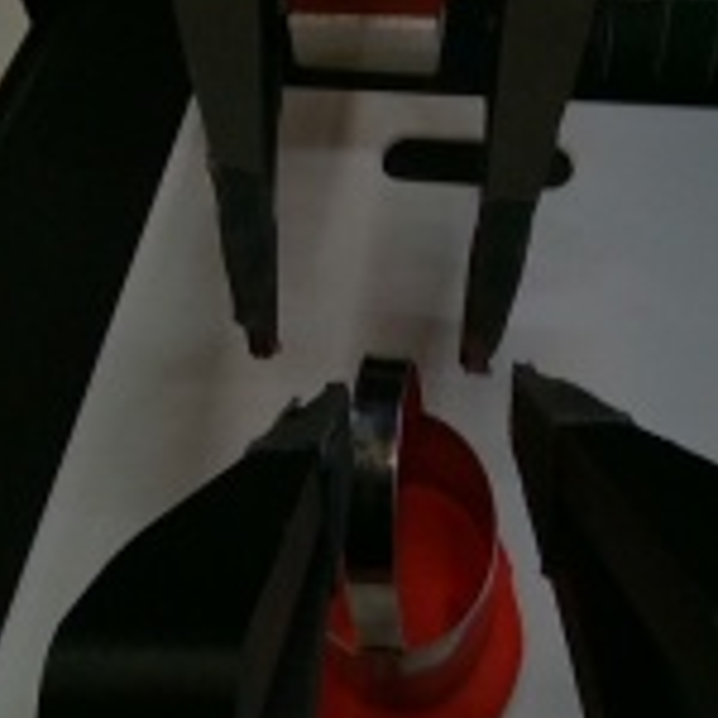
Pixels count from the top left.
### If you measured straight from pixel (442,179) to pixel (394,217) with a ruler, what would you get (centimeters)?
2

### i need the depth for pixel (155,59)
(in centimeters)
35

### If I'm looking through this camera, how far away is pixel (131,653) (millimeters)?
74

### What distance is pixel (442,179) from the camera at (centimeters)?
29

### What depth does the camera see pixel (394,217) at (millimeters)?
283

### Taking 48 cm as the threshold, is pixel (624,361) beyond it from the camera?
no

